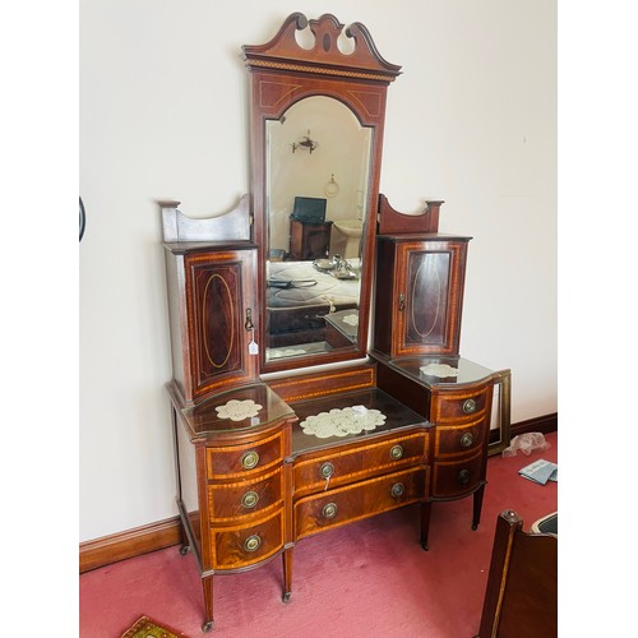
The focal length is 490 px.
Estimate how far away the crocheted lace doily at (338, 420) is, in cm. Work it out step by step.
Edge pixels: (301, 428), (386, 417)
Actual size ≈ 34.6 cm
Size in pixels = sqrt((386 - 301)^2 + (428 - 417)^2) = 86 px
Distance from the camera = focal length * actual size / size in pixels = 490 * 34.6 / 86 = 197.1 cm
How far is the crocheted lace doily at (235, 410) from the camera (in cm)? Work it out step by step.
Edge pixels: (215, 409), (261, 409)
Actual size ≈ 16.4 cm
Size in pixels = 261 - 215 = 46 px
Distance from the camera = focal length * actual size / size in pixels = 490 * 16.4 / 46 = 174.7 cm
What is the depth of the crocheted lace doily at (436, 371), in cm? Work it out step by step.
Edge pixels: (419, 368), (458, 372)
Actual size ≈ 17.0 cm
Size in pixels = sqrt((458 - 419)^2 + (372 - 368)^2) = 39 px
Distance from the camera = focal length * actual size / size in pixels = 490 * 17.0 / 39 = 213.6 cm
